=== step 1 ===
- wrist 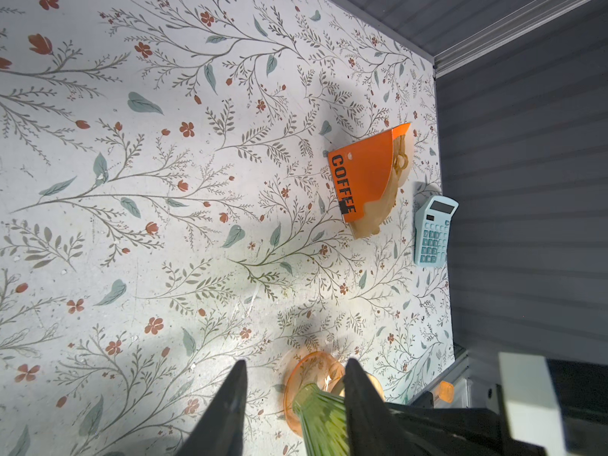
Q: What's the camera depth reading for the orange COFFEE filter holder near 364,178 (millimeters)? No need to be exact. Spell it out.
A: Three hundred seventy-six millimetres.
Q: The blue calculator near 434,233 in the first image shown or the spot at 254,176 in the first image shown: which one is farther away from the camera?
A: The blue calculator near 434,233 in the first image shown.
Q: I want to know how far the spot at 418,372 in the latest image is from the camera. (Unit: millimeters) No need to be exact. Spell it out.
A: Five hundred fifty-six millimetres.
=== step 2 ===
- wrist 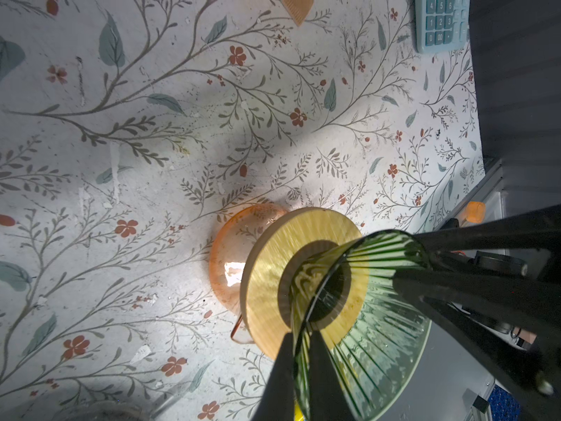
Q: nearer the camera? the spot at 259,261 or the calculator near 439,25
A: The spot at 259,261.
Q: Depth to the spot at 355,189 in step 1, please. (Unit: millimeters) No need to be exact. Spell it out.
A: Three hundred ninety-six millimetres.
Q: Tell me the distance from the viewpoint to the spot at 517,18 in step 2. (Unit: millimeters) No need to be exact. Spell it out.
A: Three hundred sixty-five millimetres.
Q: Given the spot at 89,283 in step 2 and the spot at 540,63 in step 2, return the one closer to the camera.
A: The spot at 89,283 in step 2.
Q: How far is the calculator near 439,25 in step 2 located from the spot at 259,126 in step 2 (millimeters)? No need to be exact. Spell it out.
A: Two hundred ninety-seven millimetres.
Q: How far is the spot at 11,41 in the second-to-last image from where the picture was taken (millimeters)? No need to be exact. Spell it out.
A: Two hundred one millimetres.
